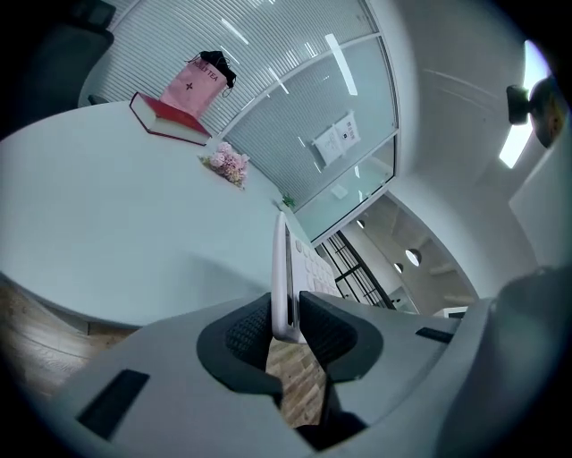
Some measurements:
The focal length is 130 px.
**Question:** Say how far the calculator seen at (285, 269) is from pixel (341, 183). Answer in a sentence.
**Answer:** From the calculator seen at (285, 269) to pixel (341, 183) it is 190.0 centimeters.

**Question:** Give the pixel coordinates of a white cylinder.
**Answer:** I don't see a white cylinder.

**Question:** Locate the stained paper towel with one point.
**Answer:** This image doesn't seem to have a stained paper towel in it.

